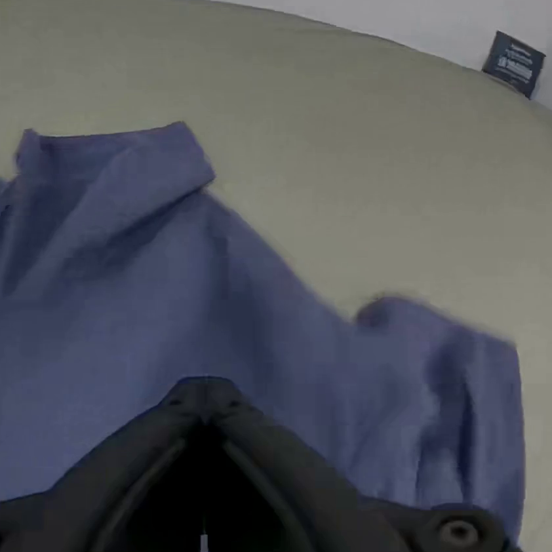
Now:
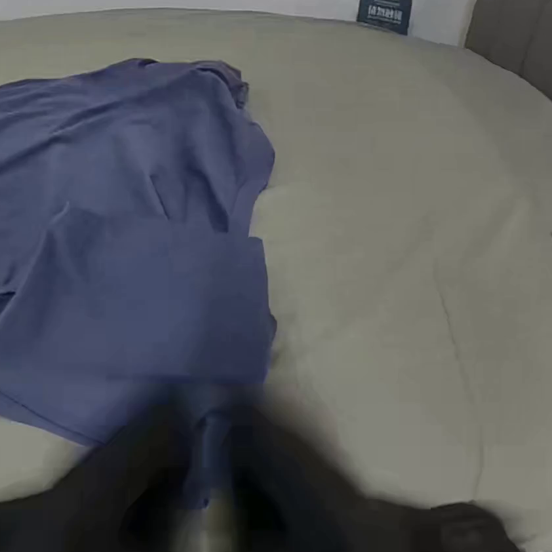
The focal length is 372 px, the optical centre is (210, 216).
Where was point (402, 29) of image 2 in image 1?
[527, 91]
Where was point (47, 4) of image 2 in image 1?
out of view
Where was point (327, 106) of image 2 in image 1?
[516, 250]
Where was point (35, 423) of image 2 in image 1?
out of view
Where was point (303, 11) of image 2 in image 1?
[427, 47]
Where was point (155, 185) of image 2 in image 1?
hidden
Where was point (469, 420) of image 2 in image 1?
out of view
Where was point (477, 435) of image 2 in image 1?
out of view
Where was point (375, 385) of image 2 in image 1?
out of view
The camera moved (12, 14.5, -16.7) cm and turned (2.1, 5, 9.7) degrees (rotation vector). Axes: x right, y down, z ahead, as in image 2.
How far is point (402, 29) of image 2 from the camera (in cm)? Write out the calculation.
In image 1: (527, 91)
Lens distortion: too large to triangulate
Depth ≈ 100.5 cm
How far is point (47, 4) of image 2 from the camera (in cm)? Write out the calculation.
In image 1: out of view, so can't triangulate
Depth ≈ 101.3 cm
